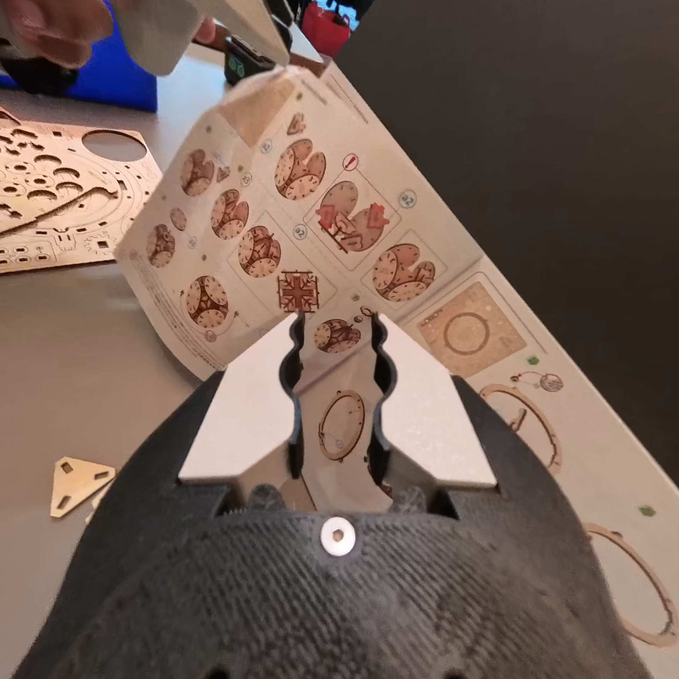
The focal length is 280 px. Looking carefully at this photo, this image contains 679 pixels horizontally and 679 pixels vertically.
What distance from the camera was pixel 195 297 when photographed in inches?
7.24

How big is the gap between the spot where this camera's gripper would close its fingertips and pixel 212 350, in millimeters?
93

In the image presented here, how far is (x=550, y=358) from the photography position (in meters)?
0.120

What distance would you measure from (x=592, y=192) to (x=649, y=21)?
0.067 m

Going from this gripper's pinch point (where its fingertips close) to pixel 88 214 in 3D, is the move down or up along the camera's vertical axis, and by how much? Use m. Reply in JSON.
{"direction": "up", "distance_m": 0.090}

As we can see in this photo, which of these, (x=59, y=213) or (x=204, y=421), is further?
(x=59, y=213)

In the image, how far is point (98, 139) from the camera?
0.290m

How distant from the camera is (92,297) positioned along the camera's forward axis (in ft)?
0.685

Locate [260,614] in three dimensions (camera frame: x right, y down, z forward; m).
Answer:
(-0.012, 0.040, 0.041)

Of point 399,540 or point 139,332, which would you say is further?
point 139,332

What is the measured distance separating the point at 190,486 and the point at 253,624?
0.030 metres

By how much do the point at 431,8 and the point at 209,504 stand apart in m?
0.269

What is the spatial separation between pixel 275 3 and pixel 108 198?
0.206 meters

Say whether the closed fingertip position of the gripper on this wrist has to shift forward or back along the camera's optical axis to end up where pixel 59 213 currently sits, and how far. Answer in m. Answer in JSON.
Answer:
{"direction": "forward", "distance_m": 0.078}

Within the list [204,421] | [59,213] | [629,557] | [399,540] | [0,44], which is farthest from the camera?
[59,213]

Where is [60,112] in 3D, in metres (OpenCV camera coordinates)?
(-0.283, -0.229, 0.289)

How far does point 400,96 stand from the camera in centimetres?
18.1

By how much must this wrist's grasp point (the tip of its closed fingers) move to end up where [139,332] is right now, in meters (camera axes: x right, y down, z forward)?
(-0.147, 0.009, 0.056)

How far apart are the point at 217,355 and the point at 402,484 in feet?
0.500

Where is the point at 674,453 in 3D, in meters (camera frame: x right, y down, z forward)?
(0.134, 0.046, 0.114)

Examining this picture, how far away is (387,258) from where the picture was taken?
149 millimetres

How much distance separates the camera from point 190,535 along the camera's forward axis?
0.165ft

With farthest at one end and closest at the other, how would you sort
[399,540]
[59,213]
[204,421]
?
1. [59,213]
2. [204,421]
3. [399,540]

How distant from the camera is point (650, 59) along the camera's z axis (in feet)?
0.385

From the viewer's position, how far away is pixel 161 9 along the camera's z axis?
0.422 feet

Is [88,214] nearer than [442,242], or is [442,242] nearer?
[442,242]

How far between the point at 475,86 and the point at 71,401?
0.296m
